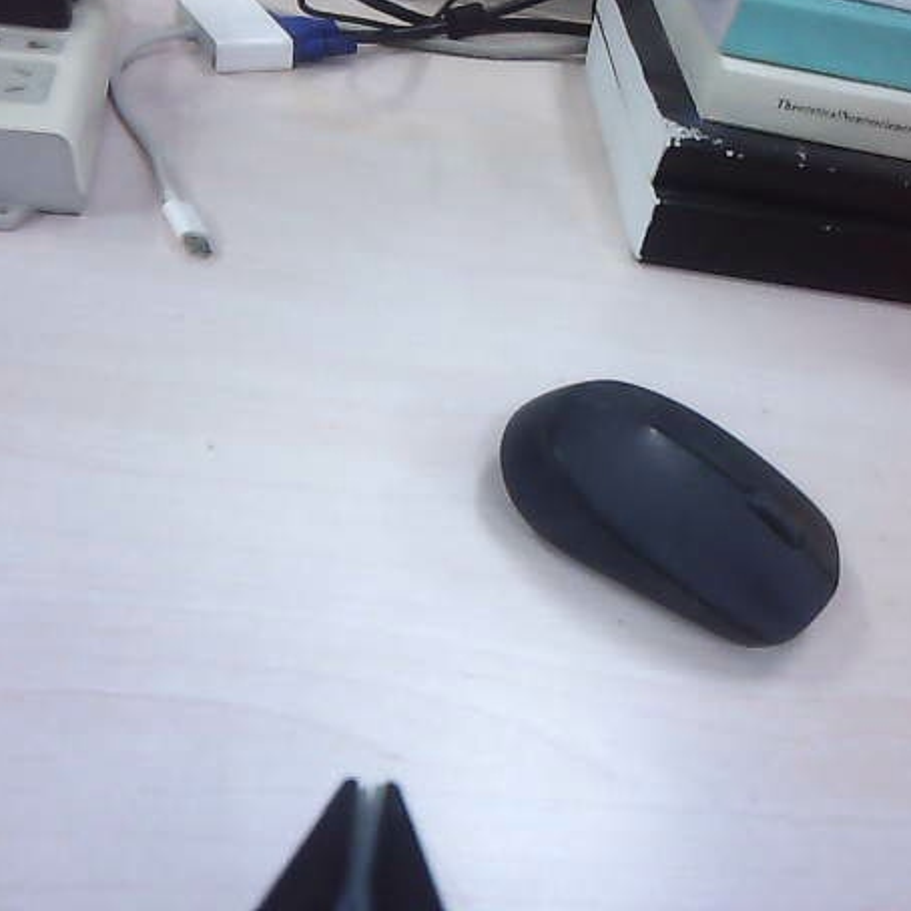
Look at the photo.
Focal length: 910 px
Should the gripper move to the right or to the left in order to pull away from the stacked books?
left

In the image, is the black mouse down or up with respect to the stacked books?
down

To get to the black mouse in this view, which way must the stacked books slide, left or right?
left

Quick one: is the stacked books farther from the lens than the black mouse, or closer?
farther

